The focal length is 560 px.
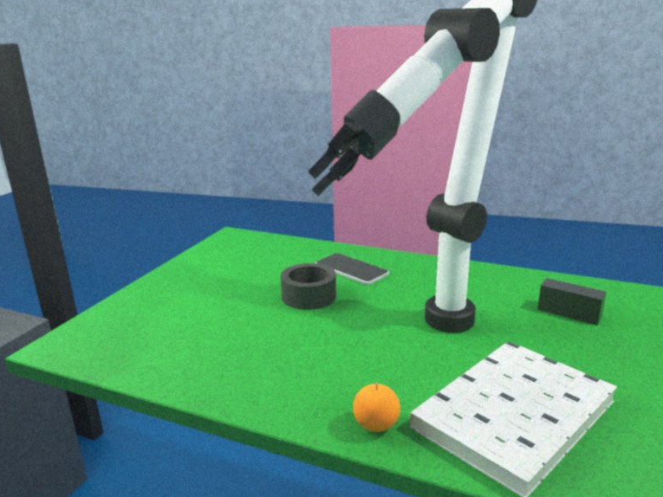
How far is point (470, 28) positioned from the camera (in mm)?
686

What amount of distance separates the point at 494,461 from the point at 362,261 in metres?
0.62

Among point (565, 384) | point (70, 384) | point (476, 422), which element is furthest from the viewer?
point (70, 384)

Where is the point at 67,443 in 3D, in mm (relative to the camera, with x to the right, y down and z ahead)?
(-838, 619, 1765)

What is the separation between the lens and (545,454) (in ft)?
2.14

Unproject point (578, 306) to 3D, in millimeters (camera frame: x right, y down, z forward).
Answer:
(430, 102, 972)

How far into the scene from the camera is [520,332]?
94.7cm

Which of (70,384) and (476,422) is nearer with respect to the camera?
(476,422)

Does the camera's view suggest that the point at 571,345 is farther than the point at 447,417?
Yes

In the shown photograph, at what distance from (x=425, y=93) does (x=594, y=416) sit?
0.48 metres

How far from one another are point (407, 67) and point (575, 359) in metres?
0.52

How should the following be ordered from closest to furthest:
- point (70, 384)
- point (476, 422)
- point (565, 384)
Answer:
point (476, 422) < point (565, 384) < point (70, 384)

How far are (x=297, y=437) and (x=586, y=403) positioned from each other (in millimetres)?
381

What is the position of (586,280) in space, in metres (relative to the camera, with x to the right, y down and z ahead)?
(0.513, 0.065, 1.124)

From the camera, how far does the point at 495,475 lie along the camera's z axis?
0.65 meters

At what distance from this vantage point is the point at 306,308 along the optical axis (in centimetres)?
103.5

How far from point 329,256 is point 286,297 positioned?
0.22 m

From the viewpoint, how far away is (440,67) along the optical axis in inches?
27.70

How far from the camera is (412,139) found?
263.8 centimetres

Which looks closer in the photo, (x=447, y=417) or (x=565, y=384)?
(x=447, y=417)

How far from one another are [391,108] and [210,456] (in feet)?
5.41

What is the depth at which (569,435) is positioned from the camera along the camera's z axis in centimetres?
68.2

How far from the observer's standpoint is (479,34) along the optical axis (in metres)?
0.70
